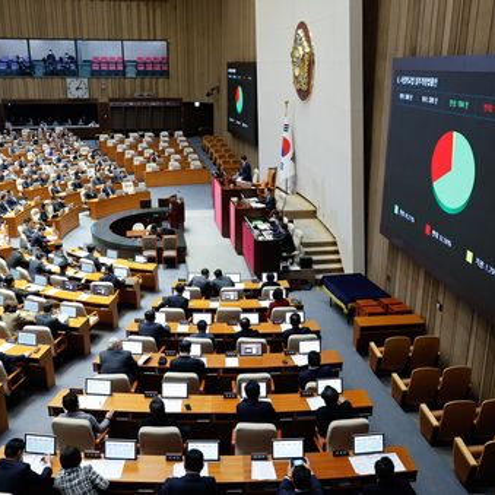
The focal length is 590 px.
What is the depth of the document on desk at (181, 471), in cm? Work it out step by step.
Endpoints: (171, 469), (209, 468)
True size ≈ 36.7 cm
Size in the image = √((209 − 171)² + (469 − 468)²) = 38 px
Depth = focal length × true size ÷ size in the image = 590 × 36.7 ÷ 38 = 569.8 cm
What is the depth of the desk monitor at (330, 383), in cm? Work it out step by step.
Endpoints: (317, 386), (342, 385)
True size ≈ 32.1 cm
Size in the image = √((342 − 317)² + (386 − 385)²) = 25 px
Depth = focal length × true size ÷ size in the image = 590 × 32.1 ÷ 25 = 757.6 cm
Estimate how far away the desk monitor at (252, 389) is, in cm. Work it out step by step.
Endpoints: (242, 389), (267, 389)
True size ≈ 31.0 cm
Size in the image = 267 − 242 = 25 px
Depth = focal length × true size ÷ size in the image = 590 × 31.0 ÷ 25 = 731.6 cm
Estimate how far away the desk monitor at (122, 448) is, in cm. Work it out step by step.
Endpoints: (103, 449), (136, 450)
True size ≈ 33.4 cm
Size in the image = √((136 − 103)² + (450 − 449)²) = 33 px
Depth = focal length × true size ÷ size in the image = 590 × 33.4 ÷ 33 = 597.2 cm
